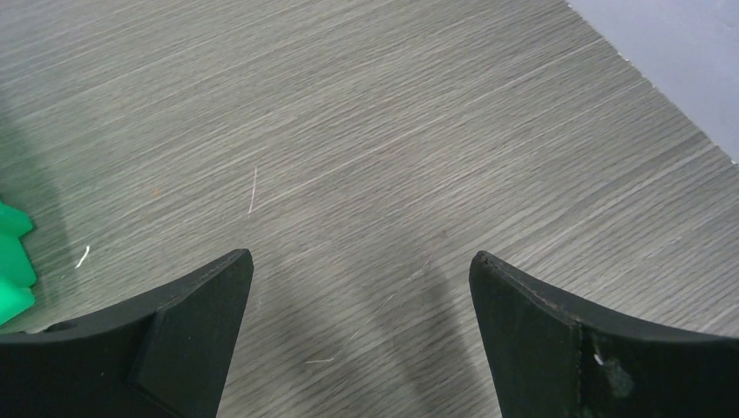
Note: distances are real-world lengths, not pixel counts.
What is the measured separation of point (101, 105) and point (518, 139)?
0.823 feet

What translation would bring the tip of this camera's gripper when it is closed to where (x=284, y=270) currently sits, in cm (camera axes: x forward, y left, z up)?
(3.8, 3.7, -1.0)

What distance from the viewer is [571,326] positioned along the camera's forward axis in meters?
0.077

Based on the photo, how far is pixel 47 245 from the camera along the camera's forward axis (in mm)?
195

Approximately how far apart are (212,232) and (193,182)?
0.033 metres

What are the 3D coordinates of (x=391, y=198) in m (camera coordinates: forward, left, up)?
(0.200, -0.014, 0.008)

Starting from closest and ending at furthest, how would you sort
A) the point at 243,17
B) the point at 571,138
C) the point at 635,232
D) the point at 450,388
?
1. the point at 450,388
2. the point at 635,232
3. the point at 571,138
4. the point at 243,17

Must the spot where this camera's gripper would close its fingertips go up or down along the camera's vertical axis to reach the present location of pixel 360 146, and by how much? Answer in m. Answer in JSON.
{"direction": "up", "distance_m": 0.056}

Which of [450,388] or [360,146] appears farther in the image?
[360,146]

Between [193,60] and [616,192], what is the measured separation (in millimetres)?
263

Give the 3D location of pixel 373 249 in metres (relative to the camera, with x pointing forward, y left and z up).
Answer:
(0.190, -0.004, -0.018)

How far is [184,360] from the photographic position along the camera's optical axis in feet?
0.314

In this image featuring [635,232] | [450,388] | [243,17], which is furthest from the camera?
[243,17]

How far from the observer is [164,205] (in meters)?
0.203

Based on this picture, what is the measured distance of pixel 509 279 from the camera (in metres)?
0.111

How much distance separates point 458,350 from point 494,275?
64 millimetres

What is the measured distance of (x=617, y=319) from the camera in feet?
0.263

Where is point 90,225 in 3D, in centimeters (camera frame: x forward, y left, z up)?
(19.9, 14.7, -0.6)

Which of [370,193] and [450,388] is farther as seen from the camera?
[370,193]

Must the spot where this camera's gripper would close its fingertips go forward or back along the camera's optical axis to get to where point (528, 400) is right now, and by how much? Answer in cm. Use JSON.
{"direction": "back", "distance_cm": 5.2}

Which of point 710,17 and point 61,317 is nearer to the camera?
point 61,317

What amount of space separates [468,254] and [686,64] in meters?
0.173

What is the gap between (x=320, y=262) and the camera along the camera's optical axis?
188 mm

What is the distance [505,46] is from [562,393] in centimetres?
22.1

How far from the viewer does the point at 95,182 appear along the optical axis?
8.23 inches

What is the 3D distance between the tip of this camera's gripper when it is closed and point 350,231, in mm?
46

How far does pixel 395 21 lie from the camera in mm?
251
